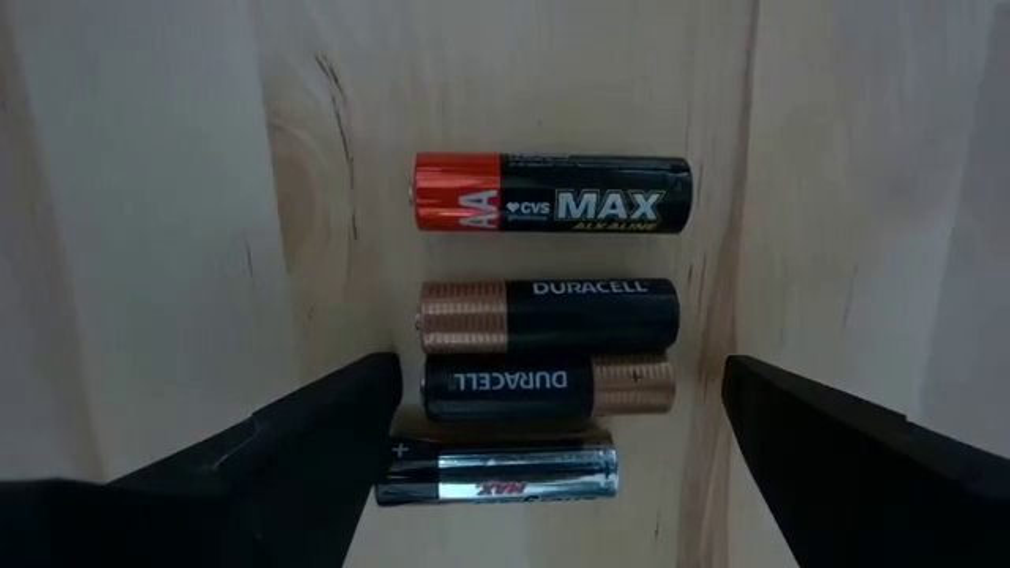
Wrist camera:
(1) What is the true length of the slim silver-and-black cylindrical battery near (527, 470), not its size in pixels in centimetres?
Solution: 4.7 centimetres.
(2) To pick up the red-ended battery near (478, 191), how wide is it across in centimetres?
Solution: 1.3 centimetres.
(3) How long is the red-ended battery near (478, 191), measured along its longest visible side in centimetres?
Solution: 4.9 centimetres.
(4) will need to grip the black AA battery near (565, 316), how wide is it
In centimetres, please.
Solution: 1.3 centimetres.
(5) longest dimension the black AA battery near (565, 316)
In centimetres, please.
Solution: 4.9 centimetres.
(6) Compute the depth of the black AA battery near (565, 316) in camera coordinates. In centimetres, please.
Solution: 9.6 centimetres.
(7) Width of the slim silver-and-black cylindrical battery near (527, 470) please. In centimetres, please.
Solution: 1.2 centimetres.
